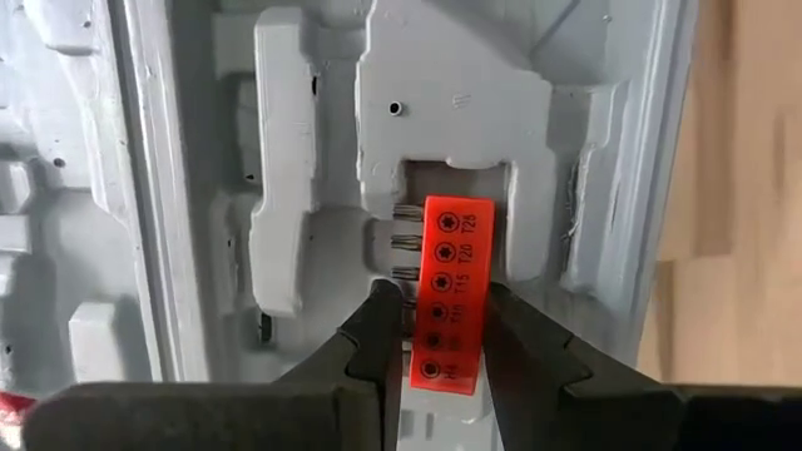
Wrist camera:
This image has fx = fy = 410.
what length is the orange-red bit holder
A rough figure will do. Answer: 5 centimeters
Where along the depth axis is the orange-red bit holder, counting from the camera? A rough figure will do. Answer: 9 centimeters
